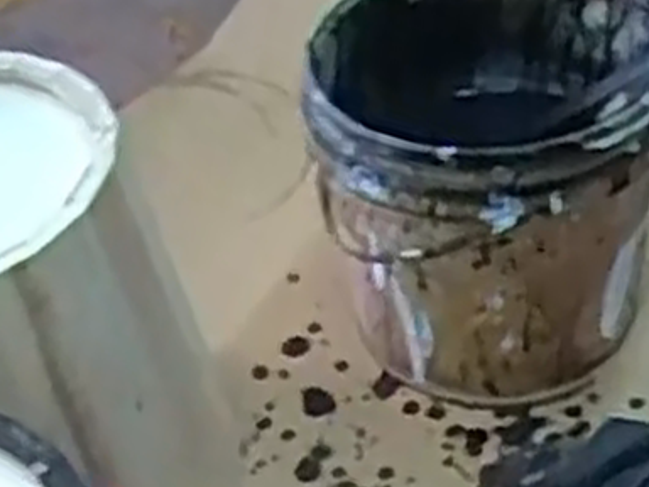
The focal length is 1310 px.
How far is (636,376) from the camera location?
0.68 metres

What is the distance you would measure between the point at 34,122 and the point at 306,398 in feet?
0.73

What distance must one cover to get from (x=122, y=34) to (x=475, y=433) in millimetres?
494

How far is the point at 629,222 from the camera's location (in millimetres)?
609

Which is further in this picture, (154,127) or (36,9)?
(36,9)

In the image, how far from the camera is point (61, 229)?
1.653 ft

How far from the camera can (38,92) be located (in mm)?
579

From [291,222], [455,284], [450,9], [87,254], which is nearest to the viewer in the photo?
[87,254]

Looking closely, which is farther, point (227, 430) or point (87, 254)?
point (227, 430)

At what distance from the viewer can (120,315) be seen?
1.800ft

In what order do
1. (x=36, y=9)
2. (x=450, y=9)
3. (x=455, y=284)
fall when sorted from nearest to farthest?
(x=455, y=284), (x=450, y=9), (x=36, y=9)

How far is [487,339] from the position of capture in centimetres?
65.9

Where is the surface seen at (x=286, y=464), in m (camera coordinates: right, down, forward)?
(-0.019, 0.111, 0.665)

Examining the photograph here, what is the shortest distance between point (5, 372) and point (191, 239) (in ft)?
1.14

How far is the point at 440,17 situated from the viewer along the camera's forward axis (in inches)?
27.91

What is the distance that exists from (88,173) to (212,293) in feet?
0.99

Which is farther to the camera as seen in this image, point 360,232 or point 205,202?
point 205,202

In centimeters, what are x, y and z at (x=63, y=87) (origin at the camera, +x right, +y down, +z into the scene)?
(-11.7, -7.0, 57.8)

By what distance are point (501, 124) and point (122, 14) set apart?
16.46 inches

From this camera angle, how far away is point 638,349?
688 mm

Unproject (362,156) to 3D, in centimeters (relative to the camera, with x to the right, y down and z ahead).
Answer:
(1.7, -4.0, 60.3)

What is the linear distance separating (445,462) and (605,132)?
182 mm

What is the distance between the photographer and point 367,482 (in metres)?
0.65
